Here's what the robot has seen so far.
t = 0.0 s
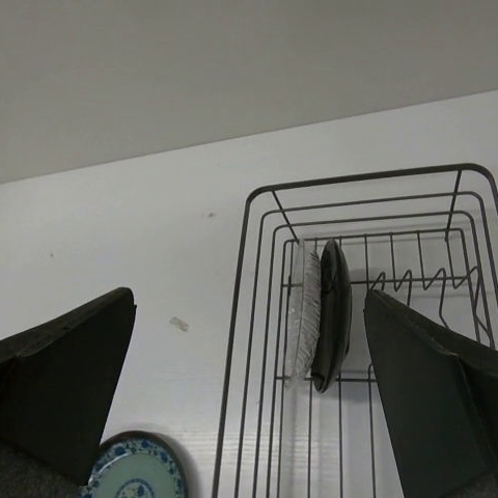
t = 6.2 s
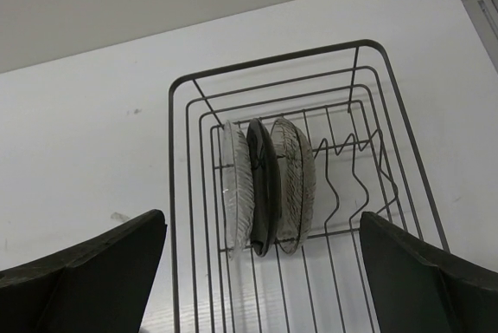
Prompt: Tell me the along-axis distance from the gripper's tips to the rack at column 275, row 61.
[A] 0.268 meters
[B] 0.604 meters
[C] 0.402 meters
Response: A

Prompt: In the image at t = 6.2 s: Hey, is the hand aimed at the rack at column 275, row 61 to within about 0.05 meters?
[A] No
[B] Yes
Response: A

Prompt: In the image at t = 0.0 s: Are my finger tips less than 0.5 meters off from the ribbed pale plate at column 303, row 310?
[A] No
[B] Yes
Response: B

